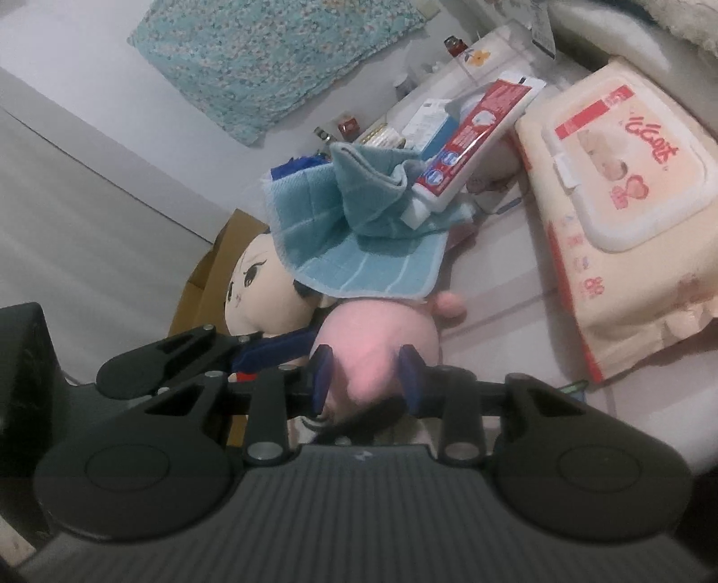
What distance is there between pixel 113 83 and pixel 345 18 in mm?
1412

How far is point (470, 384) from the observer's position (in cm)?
9.4

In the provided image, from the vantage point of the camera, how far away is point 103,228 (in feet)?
4.556

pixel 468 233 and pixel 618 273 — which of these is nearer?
pixel 618 273

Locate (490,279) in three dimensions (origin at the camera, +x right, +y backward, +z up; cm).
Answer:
(9.1, -23.0, 0.2)

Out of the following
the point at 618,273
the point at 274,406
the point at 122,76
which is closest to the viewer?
the point at 274,406

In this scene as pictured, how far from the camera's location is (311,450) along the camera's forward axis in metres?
0.065

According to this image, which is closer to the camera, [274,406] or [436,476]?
[436,476]

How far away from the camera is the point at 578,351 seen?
0.155 metres

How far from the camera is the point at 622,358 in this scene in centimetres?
11.2

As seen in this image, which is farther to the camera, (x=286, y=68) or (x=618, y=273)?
(x=286, y=68)

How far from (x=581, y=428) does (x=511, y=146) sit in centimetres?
22.7

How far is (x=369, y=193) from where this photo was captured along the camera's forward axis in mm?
206

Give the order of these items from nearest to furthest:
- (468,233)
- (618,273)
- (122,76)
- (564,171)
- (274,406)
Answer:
(274,406) < (618,273) < (564,171) < (468,233) < (122,76)

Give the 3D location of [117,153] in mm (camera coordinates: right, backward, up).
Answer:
(-1411, -1458, 737)

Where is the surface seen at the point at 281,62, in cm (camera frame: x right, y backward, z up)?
(-40.7, -140.5, 110.6)

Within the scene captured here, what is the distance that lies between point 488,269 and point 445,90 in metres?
0.291

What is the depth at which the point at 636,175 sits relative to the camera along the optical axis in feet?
0.379

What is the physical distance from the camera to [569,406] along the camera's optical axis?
75mm

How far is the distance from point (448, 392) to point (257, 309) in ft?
0.661

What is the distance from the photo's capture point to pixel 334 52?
4.498 feet

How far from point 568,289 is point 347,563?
0.489 ft

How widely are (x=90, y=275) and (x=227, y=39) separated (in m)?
1.373
